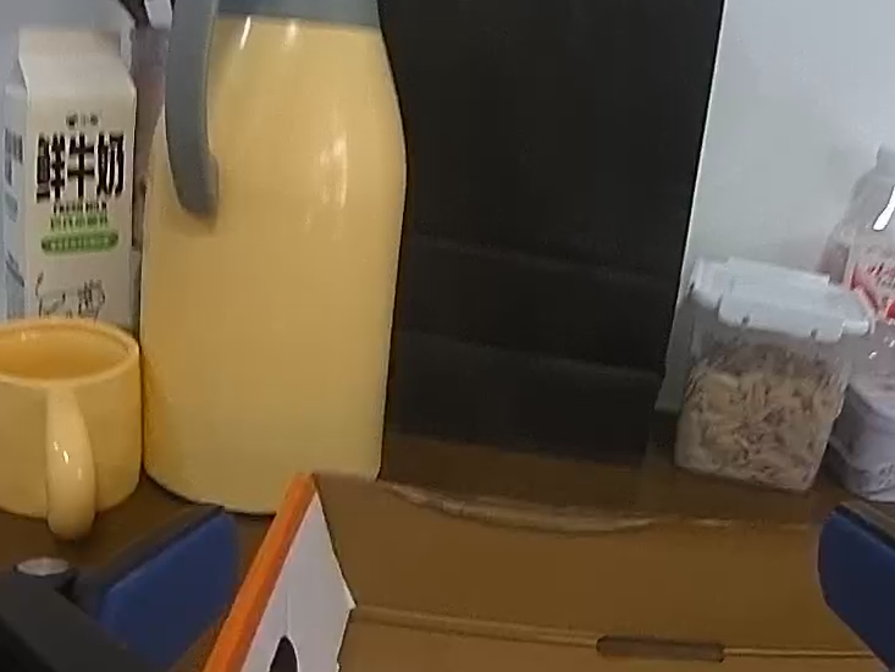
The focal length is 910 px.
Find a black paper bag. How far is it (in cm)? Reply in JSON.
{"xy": [553, 62], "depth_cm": 54.4}
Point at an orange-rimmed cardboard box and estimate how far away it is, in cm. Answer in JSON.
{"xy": [418, 624], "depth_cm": 38.0}
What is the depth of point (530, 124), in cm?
55.3
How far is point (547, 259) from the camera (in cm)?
56.8
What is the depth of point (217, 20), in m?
0.415
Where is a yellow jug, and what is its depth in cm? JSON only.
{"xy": [276, 161], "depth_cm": 41.2}
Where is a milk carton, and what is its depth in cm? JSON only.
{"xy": [72, 100], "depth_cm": 48.5}
